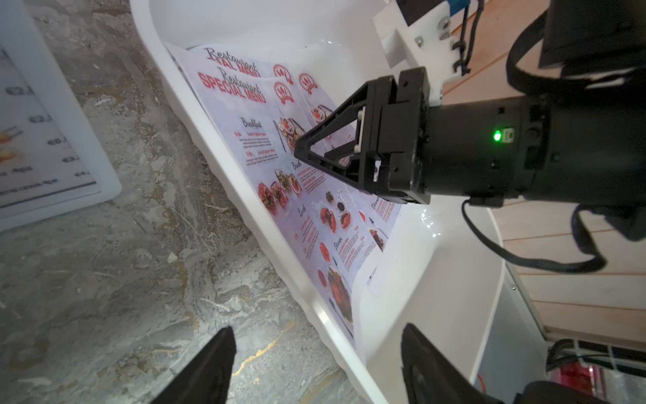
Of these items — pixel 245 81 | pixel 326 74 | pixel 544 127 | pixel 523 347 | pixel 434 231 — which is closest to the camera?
pixel 544 127

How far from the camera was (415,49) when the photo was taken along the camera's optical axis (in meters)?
0.15

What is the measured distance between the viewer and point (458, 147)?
12.8 cm

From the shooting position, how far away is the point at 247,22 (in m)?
0.18

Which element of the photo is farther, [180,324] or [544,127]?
[180,324]

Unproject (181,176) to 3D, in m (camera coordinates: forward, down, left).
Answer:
(0.171, -0.021, 0.103)

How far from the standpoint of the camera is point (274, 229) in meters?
0.13

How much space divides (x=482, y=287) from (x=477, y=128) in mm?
196

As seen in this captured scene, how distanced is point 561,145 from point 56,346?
27.7cm

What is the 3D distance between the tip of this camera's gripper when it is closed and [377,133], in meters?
0.10

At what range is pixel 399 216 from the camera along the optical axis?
0.29m

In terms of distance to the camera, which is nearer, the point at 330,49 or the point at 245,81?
the point at 245,81

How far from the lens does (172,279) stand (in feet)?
0.51

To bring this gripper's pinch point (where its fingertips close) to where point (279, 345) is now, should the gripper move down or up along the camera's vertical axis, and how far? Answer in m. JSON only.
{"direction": "down", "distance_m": 0.057}

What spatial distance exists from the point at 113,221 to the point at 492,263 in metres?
0.35

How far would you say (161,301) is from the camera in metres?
0.15

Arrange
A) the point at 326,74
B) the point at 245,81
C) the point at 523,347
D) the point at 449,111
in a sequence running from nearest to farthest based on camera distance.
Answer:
the point at 449,111
the point at 245,81
the point at 326,74
the point at 523,347

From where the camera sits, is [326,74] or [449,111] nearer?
[449,111]

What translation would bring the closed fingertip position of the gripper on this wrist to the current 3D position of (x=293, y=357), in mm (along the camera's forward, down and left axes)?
(95, 68, 20)

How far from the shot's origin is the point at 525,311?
0.42 m

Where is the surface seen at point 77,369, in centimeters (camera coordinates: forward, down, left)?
(12.6, 8.5, 13.4)

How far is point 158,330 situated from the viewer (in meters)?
0.15

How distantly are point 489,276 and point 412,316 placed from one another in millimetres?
94

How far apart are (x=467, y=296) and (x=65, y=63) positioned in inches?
15.23

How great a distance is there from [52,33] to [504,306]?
595 mm

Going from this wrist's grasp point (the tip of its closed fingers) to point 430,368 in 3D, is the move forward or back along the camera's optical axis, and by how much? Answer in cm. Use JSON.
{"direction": "back", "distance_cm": 2.6}

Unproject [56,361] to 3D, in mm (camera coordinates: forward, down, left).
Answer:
(123, 79, 142)
